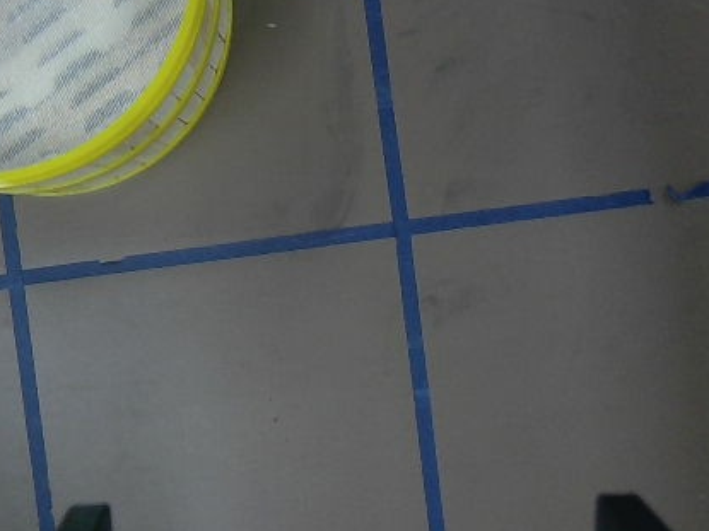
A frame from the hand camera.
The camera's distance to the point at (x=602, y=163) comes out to 19 in.
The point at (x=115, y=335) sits 19 in from the camera.
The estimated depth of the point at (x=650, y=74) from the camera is 19 in.
